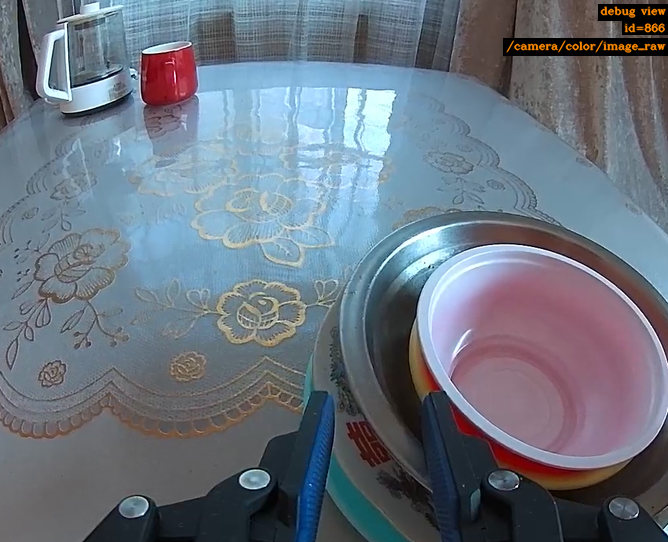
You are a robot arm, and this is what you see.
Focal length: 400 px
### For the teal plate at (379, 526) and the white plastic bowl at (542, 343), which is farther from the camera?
the white plastic bowl

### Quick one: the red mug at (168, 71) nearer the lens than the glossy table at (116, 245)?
no

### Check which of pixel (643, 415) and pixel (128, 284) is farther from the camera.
pixel (128, 284)

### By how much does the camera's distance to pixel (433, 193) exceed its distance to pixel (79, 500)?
229 mm

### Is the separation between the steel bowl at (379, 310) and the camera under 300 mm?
yes

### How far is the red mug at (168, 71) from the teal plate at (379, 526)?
584 mm

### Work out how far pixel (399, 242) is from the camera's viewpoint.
170 mm

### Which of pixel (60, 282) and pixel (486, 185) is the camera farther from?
pixel (486, 185)

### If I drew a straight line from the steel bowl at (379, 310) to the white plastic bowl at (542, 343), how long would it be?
84 mm

